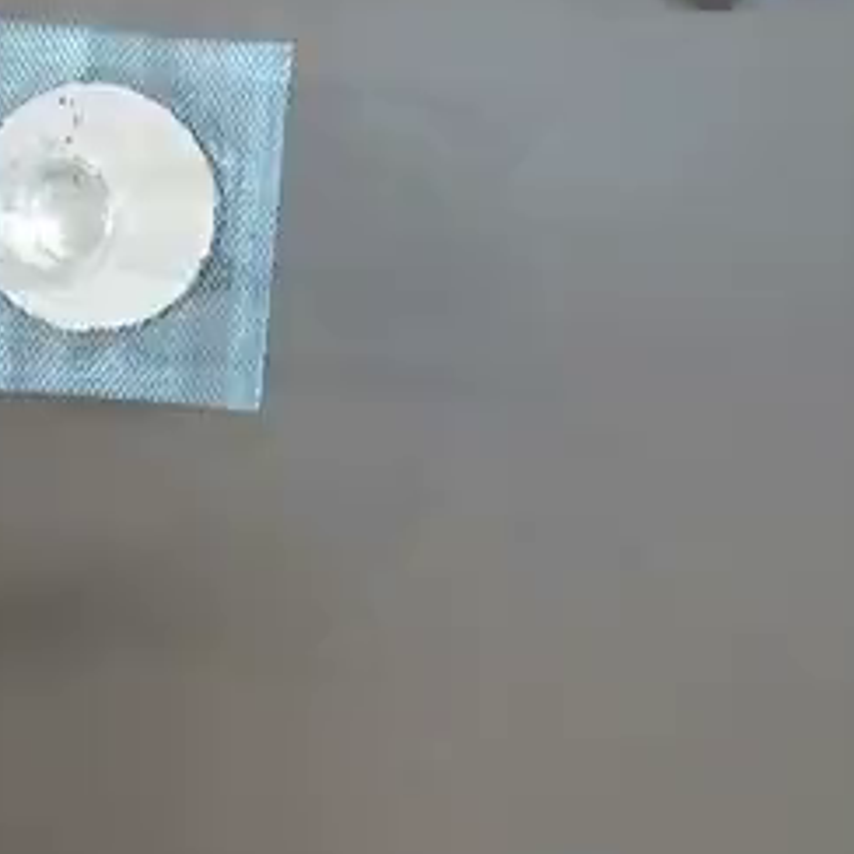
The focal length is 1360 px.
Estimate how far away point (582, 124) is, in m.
0.573
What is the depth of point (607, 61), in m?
0.569
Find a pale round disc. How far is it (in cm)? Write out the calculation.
Pixel: (92, 183)
Opposite edges: (92, 85), (92, 330)
Span in the image = 330 - 85 = 245 px
Real span ≈ 8.2 cm
Distance from the camera = focal length * real span / span in the image = 1360 * 8.2 / 245 = 45.5 cm
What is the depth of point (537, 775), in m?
0.611
